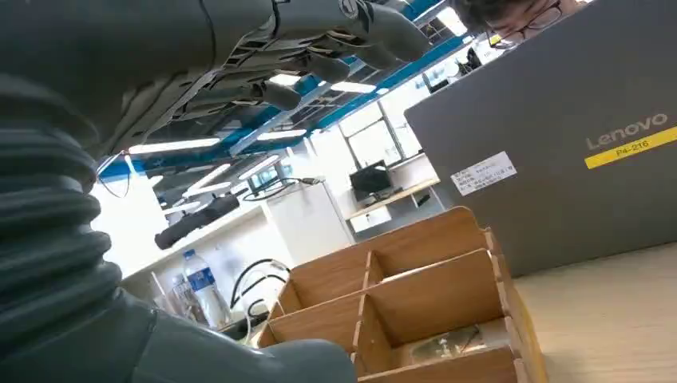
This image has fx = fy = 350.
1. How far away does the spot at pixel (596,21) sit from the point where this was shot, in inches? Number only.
12.1
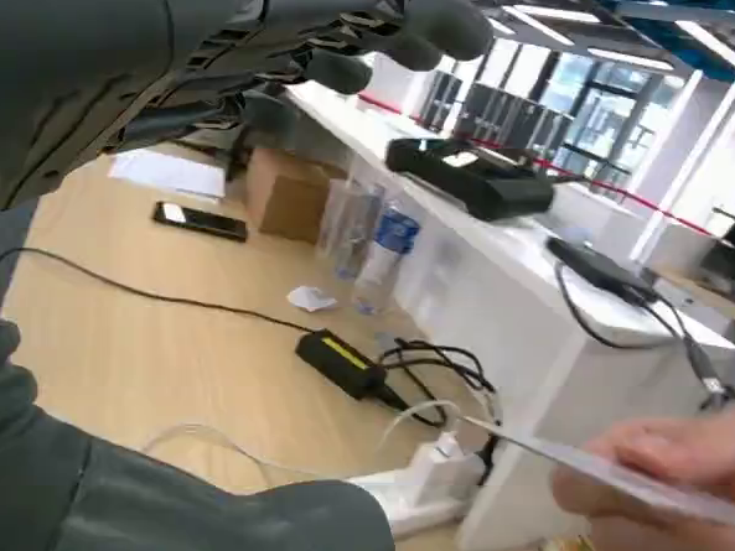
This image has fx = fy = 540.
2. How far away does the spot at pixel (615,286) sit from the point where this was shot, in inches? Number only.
20.0
